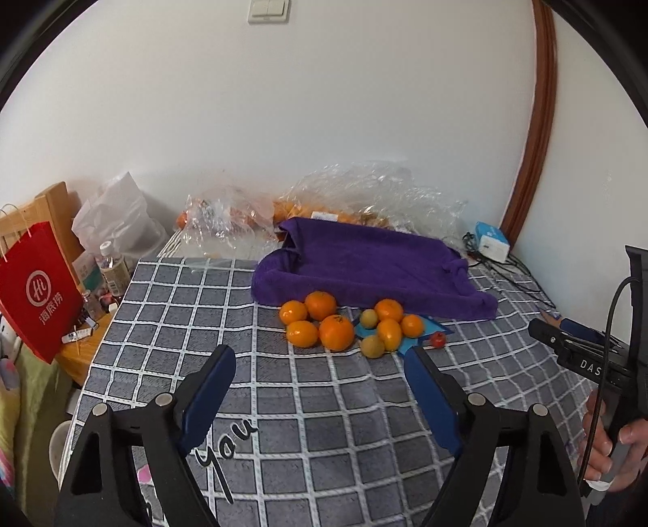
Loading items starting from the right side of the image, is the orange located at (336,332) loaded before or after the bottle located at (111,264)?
before
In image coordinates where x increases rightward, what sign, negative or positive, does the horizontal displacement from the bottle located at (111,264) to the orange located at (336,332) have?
positive
